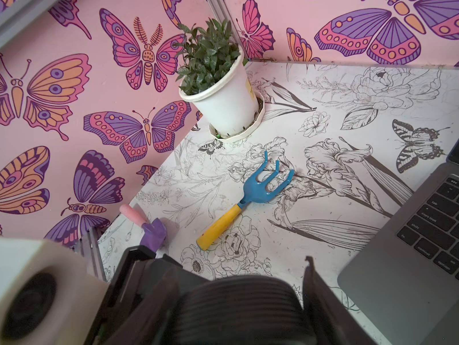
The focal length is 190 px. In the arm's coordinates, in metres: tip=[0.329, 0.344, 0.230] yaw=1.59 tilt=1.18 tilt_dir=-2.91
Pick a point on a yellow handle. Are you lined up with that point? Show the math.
Yellow handle: at (220, 226)
Going straight down, the gripper lands at: (318, 313)
Gap right in the picture ≈ -0.145 m
Gap up in the picture ≈ 0.127 m
Picture right, in the arm's axes = (cos(yaw), sin(yaw)) = (cos(1.59), sin(1.59)) = (-0.019, 1.000)
Picture up, in the arm's axes = (-sin(yaw), cos(yaw)) = (-1.000, -0.019)
Move = gap right × picture right + gap up × picture up = -0.145 × (-0.019, 1.000) + 0.127 × (-1.000, -0.019) = (-0.124, -0.147) m
New position = tip + move = (0.329, 0.344) + (-0.124, -0.147) = (0.205, 0.197) m
Distance to move = √((-0.124)² + (-0.147)²) = 0.192 m
Lined up (within 0.02 m)? 0.192 ≥ 0.02, so no
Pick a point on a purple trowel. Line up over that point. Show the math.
Purple trowel: at (147, 226)
Going straight down, the gripper lands at: (318, 313)
Gap right in the picture ≈ -0.355 m
Gap up in the picture ≈ 0.166 m
Picture right, in the arm's axes = (cos(yaw), sin(yaw)) = (cos(1.59), sin(1.59)) = (-0.019, 1.000)
Picture up, in the arm's axes = (-sin(yaw), cos(yaw)) = (-1.000, -0.019)
Move = gap right × picture right + gap up × picture up = -0.355 × (-0.019, 1.000) + 0.166 × (-1.000, -0.019) = (-0.159, -0.358) m
New position = tip + move = (0.329, 0.344) + (-0.159, -0.358) = (0.170, -0.014) m
Distance to move = √((-0.159)² + (-0.358)²) = 0.392 m
Lined up already (within 0.02 m)? 0.392 ≥ 0.02, so no
